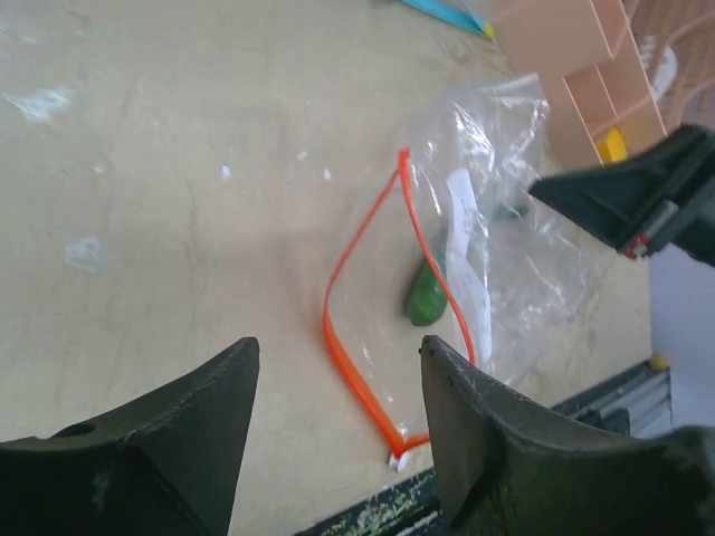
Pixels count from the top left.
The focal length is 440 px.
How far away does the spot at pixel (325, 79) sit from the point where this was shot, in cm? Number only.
29.4
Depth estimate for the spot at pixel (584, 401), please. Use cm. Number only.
54.0
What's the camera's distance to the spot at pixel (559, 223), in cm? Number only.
49.6
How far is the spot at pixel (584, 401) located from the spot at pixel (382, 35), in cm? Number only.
48.1
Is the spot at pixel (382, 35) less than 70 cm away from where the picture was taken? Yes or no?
Yes
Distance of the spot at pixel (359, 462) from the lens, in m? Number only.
0.308
